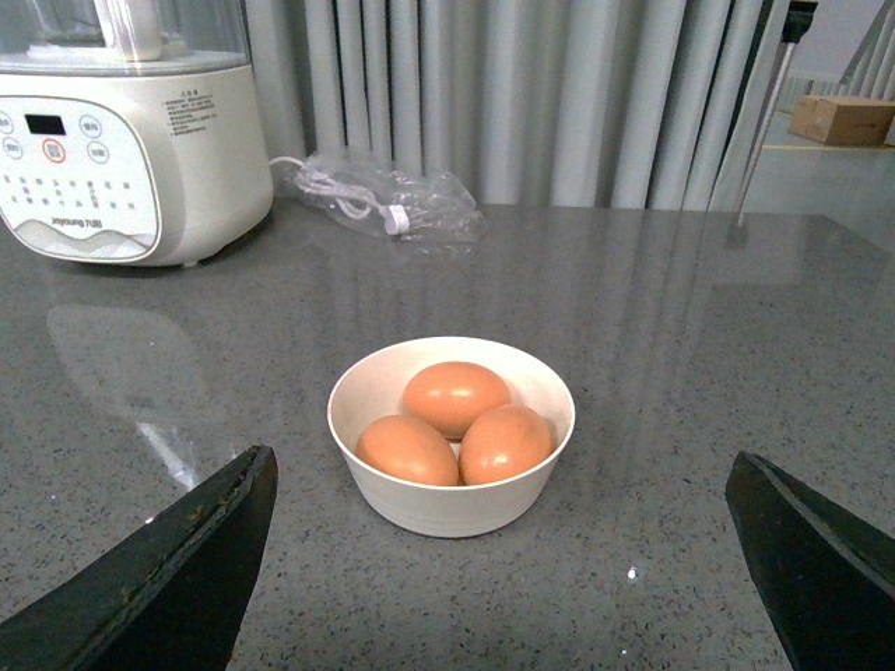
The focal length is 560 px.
<question>Would the egg at <508, 441> overhang the gripper less than the white bowl at <368, 392> does?</question>
<answer>yes</answer>
<question>Suppose a drawer is sized exactly for the egg at <508, 441>. Could the white bowl at <368, 392> go in it?</question>
<answer>no</answer>
